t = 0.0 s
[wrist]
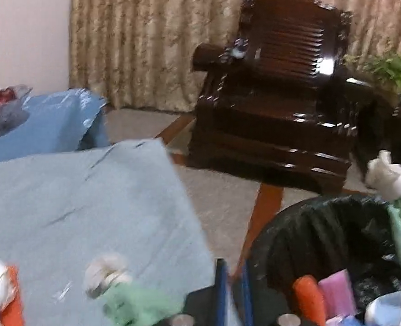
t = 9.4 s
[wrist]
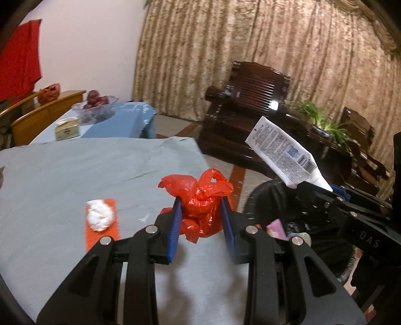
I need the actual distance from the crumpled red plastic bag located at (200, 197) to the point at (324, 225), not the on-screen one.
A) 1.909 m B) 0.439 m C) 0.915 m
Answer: B
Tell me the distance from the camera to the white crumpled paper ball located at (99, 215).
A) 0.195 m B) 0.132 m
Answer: A
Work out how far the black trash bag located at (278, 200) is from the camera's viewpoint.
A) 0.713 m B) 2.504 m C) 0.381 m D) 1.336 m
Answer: C
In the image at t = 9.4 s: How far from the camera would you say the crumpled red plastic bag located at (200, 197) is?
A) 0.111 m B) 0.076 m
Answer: A
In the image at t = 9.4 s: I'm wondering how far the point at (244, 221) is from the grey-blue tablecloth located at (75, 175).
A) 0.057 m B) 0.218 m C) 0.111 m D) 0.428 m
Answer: D
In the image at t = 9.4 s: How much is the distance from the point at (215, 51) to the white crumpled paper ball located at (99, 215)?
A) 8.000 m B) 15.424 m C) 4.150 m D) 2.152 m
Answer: D
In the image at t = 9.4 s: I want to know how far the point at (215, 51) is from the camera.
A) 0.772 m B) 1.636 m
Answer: B
